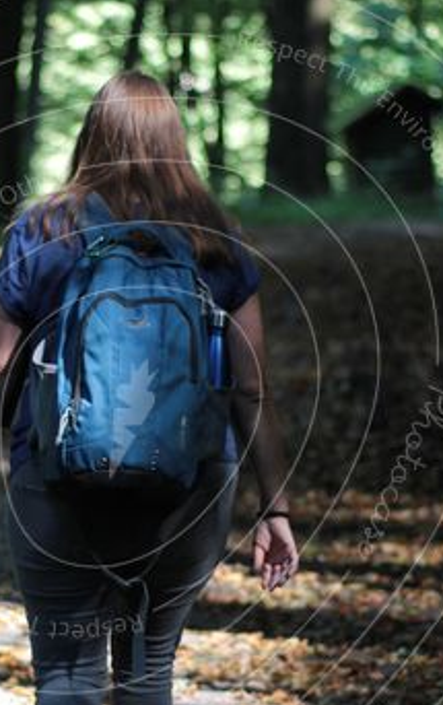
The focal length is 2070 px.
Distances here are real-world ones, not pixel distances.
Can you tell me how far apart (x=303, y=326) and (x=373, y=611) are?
25.6 ft

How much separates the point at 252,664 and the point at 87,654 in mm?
3677

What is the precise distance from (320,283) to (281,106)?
9.69m

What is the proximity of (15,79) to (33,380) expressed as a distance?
19316mm

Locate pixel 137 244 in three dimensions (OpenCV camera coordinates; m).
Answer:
(-0.21, -0.27, 5.17)

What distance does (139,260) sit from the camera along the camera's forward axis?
202 inches

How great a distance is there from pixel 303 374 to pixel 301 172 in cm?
1437

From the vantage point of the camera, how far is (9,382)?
5.49 meters

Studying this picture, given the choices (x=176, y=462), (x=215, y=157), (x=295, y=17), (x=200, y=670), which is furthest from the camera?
(x=215, y=157)

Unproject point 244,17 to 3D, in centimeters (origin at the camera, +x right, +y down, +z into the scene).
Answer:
(47, -707, 4443)

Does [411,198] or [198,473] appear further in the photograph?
[411,198]

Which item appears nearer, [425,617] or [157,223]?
[157,223]

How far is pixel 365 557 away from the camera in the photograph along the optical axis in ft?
35.5

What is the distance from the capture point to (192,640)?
9597 mm

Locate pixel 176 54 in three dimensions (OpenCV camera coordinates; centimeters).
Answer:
(-104, -674, 4748)

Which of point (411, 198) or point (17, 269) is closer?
point (17, 269)

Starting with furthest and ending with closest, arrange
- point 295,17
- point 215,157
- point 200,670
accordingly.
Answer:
point 215,157 → point 295,17 → point 200,670

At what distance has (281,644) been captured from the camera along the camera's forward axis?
30.9ft

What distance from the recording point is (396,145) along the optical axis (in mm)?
35620

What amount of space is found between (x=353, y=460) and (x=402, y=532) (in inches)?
72.3

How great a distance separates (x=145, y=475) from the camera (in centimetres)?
509

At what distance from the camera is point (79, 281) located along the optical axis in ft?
16.8

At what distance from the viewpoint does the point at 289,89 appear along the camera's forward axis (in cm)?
2886
